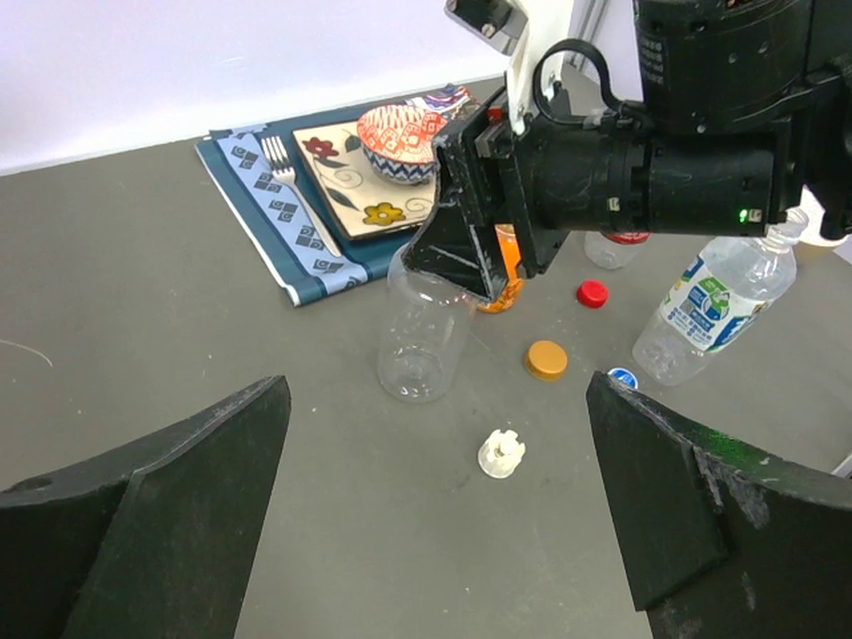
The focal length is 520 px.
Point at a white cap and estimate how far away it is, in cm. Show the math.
Position in the image: (502, 454)
Endpoints: (486, 474), (516, 433)
Size in pixels = √((516 - 486)² + (474 - 433)²) = 51 px
Actual size ≈ 4.1 cm
Depth = focal length · actual size / size in pixels = 520 · 4.1 / 51 = 41.8 cm
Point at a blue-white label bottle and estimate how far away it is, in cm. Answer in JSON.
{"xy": [706, 305], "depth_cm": 42.7}
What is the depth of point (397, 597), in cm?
36.2
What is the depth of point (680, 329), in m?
0.458
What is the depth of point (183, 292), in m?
0.497
